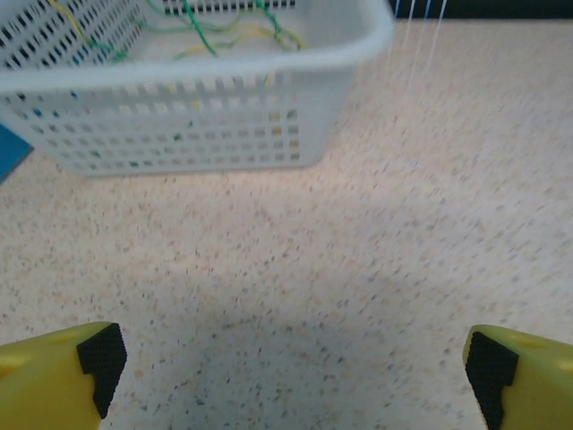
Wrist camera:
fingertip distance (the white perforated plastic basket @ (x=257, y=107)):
140mm
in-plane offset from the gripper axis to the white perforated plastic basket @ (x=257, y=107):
left: 20mm, up: 38mm
